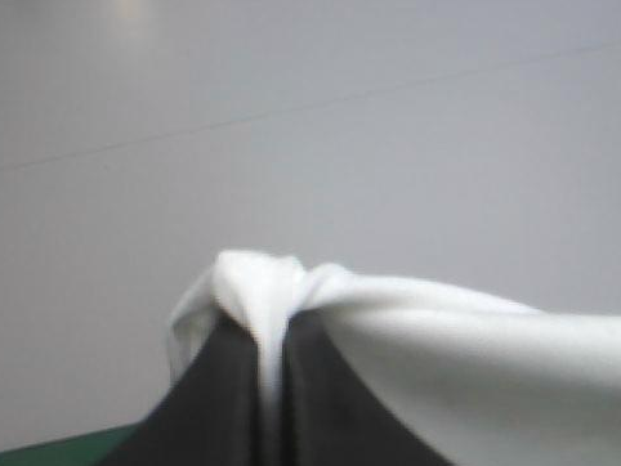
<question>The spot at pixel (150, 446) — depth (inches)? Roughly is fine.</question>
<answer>About 3 in from the camera.</answer>
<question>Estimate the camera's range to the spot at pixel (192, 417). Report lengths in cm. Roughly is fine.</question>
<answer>8 cm or so.</answer>
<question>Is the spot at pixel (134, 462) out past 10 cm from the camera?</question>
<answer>No.</answer>
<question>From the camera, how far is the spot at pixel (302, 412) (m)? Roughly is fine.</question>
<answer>0.08 m or so.</answer>
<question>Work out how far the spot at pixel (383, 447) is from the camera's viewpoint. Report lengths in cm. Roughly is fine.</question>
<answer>I'd estimate 7 cm.</answer>
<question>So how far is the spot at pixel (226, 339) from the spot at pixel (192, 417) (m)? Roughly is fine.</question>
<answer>0.02 m or so.</answer>
